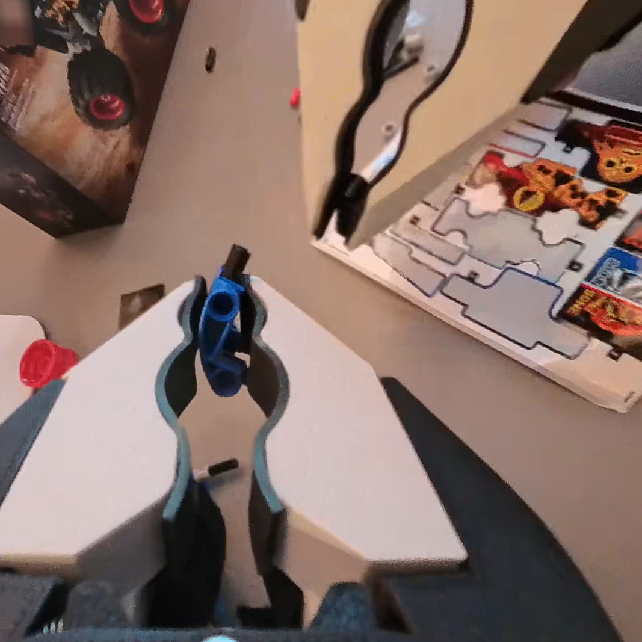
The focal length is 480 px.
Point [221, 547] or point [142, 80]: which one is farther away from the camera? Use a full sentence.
Of point [221, 547] and point [142, 80], the more distant from the viewpoint is point [142, 80].

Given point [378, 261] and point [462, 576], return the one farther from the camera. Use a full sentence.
Seen from the camera, of point [378, 261] and point [462, 576] the further one is point [378, 261].

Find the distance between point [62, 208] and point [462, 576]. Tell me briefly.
Straight-line distance, point [62, 208] to point [462, 576]: 12.2 in.

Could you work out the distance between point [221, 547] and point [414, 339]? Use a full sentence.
The straight-line distance between point [221, 547] and point [414, 339] is 5.0 in.

